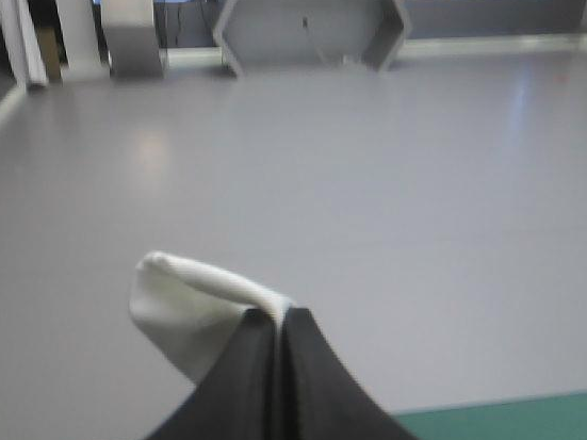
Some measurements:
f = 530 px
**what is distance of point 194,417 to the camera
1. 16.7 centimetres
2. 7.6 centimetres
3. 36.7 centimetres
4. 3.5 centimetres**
2

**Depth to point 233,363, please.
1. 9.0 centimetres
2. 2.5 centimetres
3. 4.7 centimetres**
1

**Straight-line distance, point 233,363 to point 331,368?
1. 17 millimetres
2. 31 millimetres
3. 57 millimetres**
1

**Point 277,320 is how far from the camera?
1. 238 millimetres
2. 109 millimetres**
2

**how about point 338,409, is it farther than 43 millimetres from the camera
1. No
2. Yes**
2

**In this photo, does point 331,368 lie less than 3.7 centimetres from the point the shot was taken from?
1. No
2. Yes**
1

